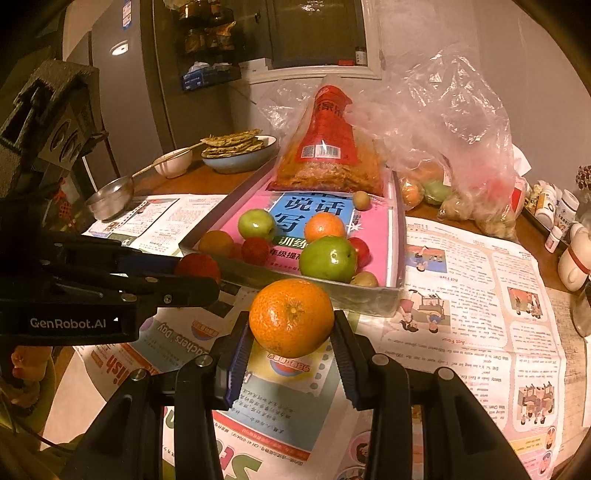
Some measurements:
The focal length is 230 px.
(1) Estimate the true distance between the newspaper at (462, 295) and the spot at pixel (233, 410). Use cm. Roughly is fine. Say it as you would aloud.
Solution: twenty-four centimetres
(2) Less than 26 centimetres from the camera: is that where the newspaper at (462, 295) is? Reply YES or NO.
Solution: YES
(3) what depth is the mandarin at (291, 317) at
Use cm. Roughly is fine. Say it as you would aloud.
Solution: nine centimetres
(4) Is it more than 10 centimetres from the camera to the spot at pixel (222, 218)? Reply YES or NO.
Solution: YES
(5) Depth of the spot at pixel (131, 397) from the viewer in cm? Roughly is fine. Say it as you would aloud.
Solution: five centimetres
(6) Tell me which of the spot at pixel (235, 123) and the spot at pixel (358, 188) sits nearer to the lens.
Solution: the spot at pixel (358, 188)
